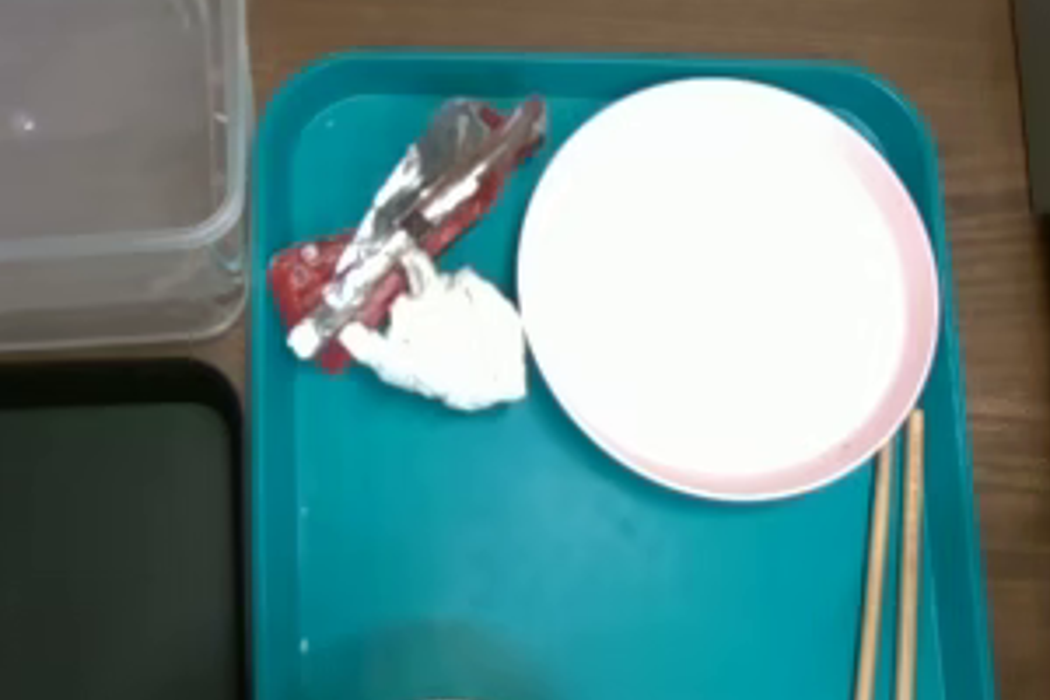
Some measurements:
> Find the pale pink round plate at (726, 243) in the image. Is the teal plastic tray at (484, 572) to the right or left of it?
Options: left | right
left
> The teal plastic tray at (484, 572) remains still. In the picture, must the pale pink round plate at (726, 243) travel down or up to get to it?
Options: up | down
down
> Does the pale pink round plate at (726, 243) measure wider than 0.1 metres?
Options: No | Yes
Yes
